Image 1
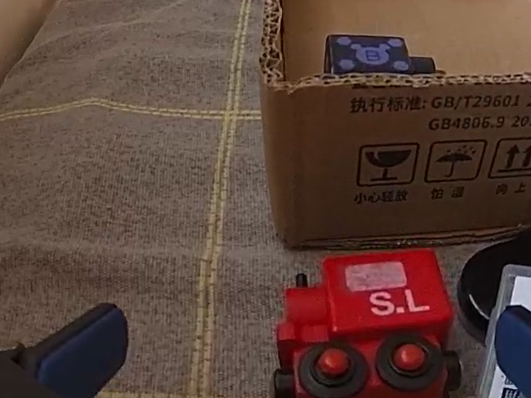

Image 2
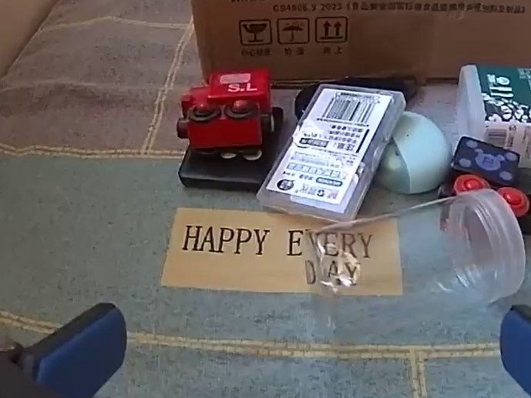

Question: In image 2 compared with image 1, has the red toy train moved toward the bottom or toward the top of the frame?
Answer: toward the top

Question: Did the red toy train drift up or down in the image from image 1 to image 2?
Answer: up

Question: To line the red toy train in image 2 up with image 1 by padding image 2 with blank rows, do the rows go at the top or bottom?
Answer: top

